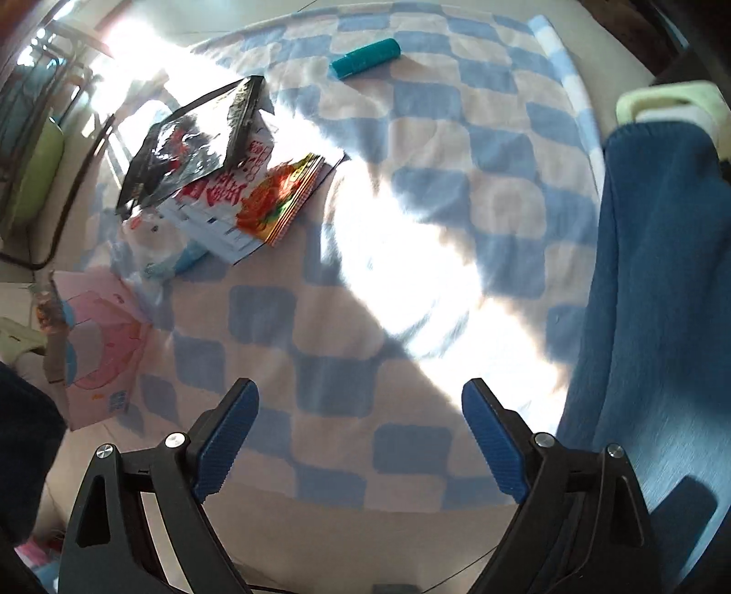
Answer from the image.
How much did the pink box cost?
Can't tell from the photo
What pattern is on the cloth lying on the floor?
Blue and white checks
Any idea how far the spot at (358,191) is from the red-and-white packet at (247,197) in cm?
8.7 cm.
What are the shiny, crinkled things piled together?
Packets or wrappers
Work out how far the spot at (347,220) is from the spot at (325,545). [cm]
30.8 cm.
i need the depth for the red-and-white packet at (247,197)
[cm]
19.6 cm.
